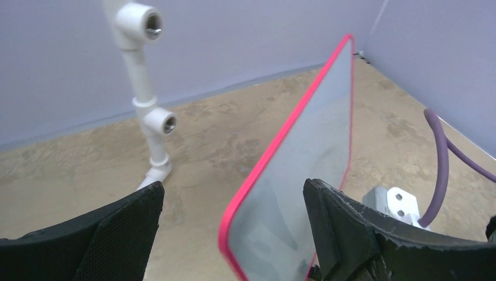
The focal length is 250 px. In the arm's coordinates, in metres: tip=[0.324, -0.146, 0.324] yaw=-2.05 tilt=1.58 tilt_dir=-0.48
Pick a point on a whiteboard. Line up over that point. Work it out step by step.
Whiteboard: pixel (310, 146)
Spot straight below the gripper: (237, 207)
Offset right in the image ≈ 0.081 m
Offset up in the image ≈ 0.106 m
Image right, in the arm's axes = (cos(yaw), sin(yaw)) = (cos(-2.05), sin(-2.05)) = (-0.461, -0.887)
Image up, in the arm's axes = (-sin(yaw), cos(yaw)) = (0.887, -0.461)
Move = offset right · image right + offset up · image up = 0.081 · (-0.461, -0.887) + 0.106 · (0.887, -0.461) = (0.057, -0.121) m
Goal = tip + move = (0.324, -0.146) + (0.057, -0.121) = (0.381, -0.267) m
Length of the move = √(0.057² + (-0.121)²) = 0.134 m
Lined up before the move (within 0.02 m)? 0.134 ≥ 0.02, so no
